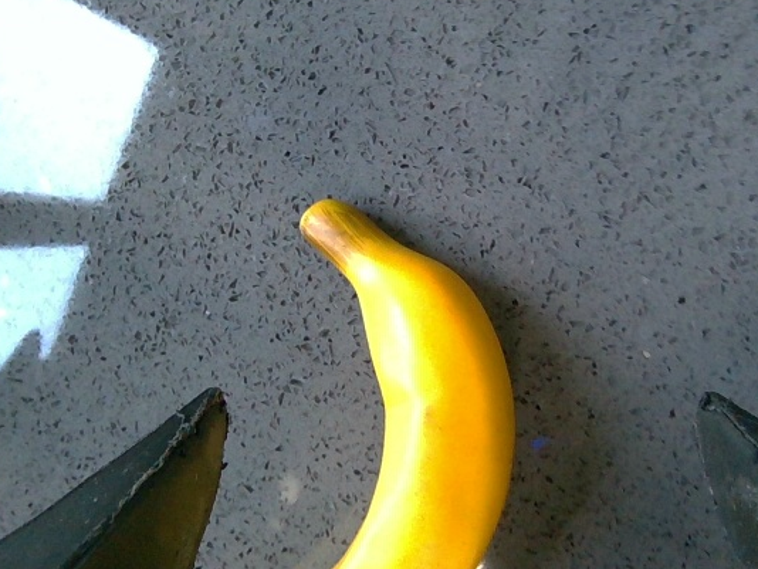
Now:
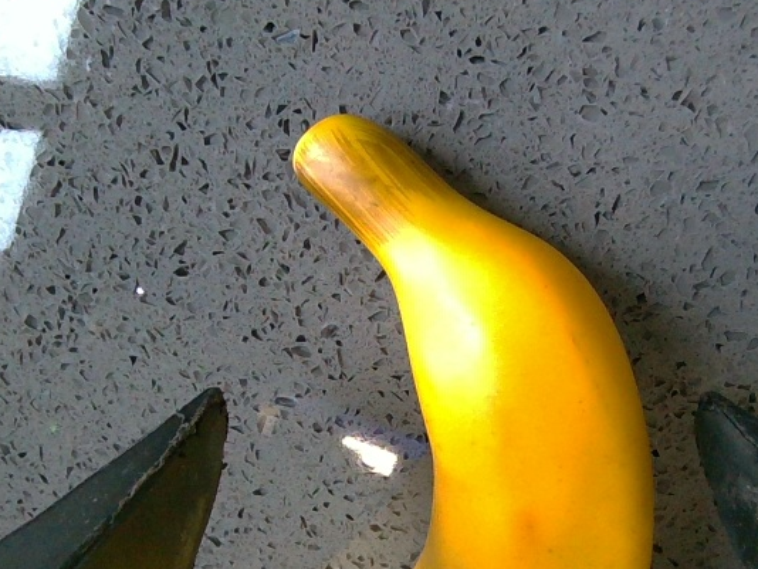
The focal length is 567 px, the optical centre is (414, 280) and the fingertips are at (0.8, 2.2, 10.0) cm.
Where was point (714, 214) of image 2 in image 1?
[552, 248]
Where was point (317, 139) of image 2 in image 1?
[313, 213]
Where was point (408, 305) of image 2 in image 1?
[370, 317]
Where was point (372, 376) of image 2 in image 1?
[351, 362]
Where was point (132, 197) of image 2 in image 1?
[205, 254]
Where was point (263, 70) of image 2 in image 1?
[283, 177]
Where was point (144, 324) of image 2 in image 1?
[208, 333]
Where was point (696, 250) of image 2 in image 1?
[544, 270]
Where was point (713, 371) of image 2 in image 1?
[566, 348]
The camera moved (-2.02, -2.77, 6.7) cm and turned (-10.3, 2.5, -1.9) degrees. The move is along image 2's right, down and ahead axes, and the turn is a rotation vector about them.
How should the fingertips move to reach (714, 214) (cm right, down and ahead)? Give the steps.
In image 1: (552, 248)
Lens distortion: small
Without the rotation = (552, 248) rotated by (10.3, -2.5, 1.9) degrees = (532, 149)
Shift in x = 532 - 714 = -182 px
Pixels from centre = 532 - 414 = 118 px
Depth = (focal length · move right - pixels from centre · move ahead) / shift = (567 · (-2.02) - 118 · 6.7) / (-182) = (-1145.34 - 790.6) / (-182) = -1935.94 / (-182) = 10.6 cm
Right of the camera = (x - centre x) · depth / focal length = (714 - 414) · 10.6 / 567 = 5.6 cm
Down from the camera = (y - centre y) · depth / focal length = (214 - 280) · 10.6 / 567 = -1.2 cm
Offset = (right, down, depth) - fingertips = (5.6, -1.2, 10.6) - (0.8, 2.2, 10.0) = (4.8, -3.4, 0.6) cm
Would closing now pinch that exact spot? no
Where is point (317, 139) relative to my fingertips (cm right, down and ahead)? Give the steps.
In image 1: (313, 213)
Lens distortion: small
Without the rotation = (313, 213) rotated by (10.3, -2.5, 1.9) degrees = (287, 101)
Shift in y = 101 - 139 = -38 px
Pixels from centre = 101 - 280 = -179 px
Depth = (focal length · move down - pixels from centre · move ahead) / shift = (567 · (-2.77) - (-179) · 6.7) / (-38) = (-1570.59 - (-1199.3)) / (-38) = -371.29 / (-38) = 9.8 cm
Right of the camera = (x - centre x) · depth / focal length = (317 - 414) · 9.8 / 567 = -1.7 cm
Down from the camera = (y - centre y) · depth / focal length = (139 - 280) · 9.8 / 567 = -2.4 cm
Offset = (right, down, depth) - fingertips = (-1.7, -2.4, 9.8) - (0.8, 2.2, 10.0) = (-2.5, -4.6, -0.2) cm
Would closing now pinch that exact spot? no
